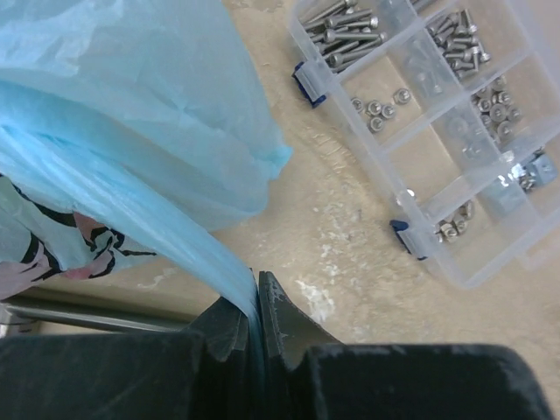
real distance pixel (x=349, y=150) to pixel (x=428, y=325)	136 mm.
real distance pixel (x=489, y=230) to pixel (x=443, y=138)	76 mm.
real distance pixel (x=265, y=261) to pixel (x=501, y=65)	215 mm.
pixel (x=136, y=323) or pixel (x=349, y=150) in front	Pixel (x=136, y=323).
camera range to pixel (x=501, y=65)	273 mm.
